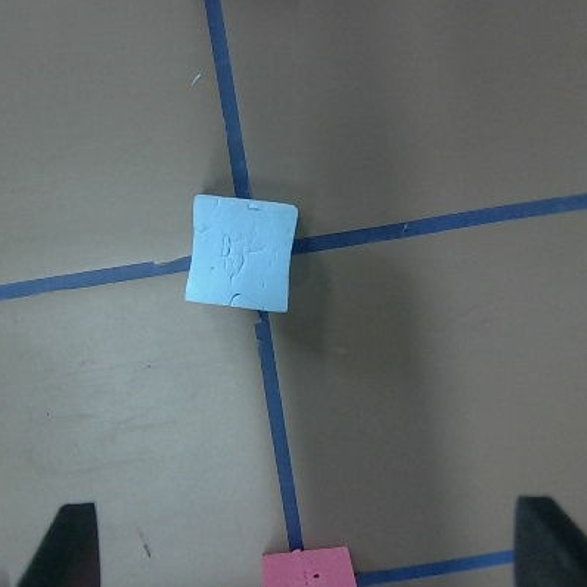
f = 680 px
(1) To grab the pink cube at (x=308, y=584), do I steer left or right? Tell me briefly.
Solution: Right.
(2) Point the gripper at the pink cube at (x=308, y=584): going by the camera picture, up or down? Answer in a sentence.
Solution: Camera frame says down.
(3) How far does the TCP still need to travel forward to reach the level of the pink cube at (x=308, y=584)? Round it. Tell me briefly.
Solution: Roughly 0.26m.
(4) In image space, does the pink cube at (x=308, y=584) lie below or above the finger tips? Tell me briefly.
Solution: The pink cube at (x=308, y=584) appears below the finger tips in the photo.
